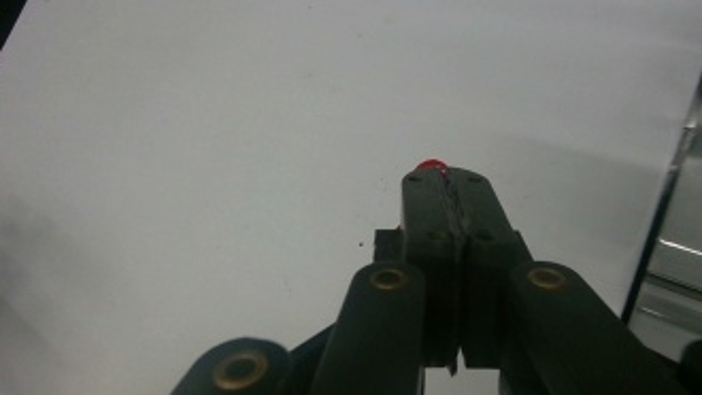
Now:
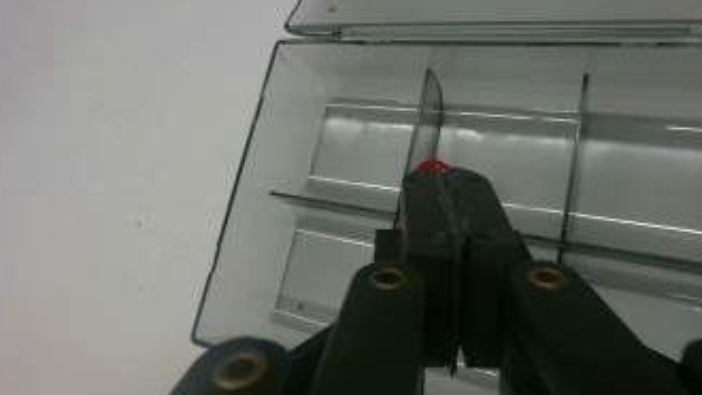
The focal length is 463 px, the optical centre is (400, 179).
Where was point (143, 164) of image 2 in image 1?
[368, 164]
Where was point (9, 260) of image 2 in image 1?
[181, 248]
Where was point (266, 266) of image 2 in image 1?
hidden
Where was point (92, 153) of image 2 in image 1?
[294, 136]
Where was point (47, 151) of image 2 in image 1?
[233, 122]
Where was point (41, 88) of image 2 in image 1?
[227, 42]
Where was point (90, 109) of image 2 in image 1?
[292, 78]
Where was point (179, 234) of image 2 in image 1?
hidden
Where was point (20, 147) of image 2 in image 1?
[198, 111]
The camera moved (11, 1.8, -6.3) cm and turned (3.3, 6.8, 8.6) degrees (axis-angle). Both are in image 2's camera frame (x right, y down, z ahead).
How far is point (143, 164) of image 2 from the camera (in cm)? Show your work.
Match in image 1: (368, 164)
Lens distortion: small
Without the rotation = (368, 164) rotated by (-3.3, -6.8, -8.6) degrees = (312, 200)
Shift in x = 312 - 143 = 169 px
Pixels from centre = 312 - 400 = -88 px
Depth = (focal length × move right - pixels from centre × move ahead) / shift = (463 × 11 - (-88) × (-6.3)) / 169 = (5093 - 554.4) / 169 = 4538.6 / 169 = 26.9 cm
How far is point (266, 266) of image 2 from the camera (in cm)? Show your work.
Match in image 1: hidden, so can't triangulate
Depth by eye ≈ 19.8 cm
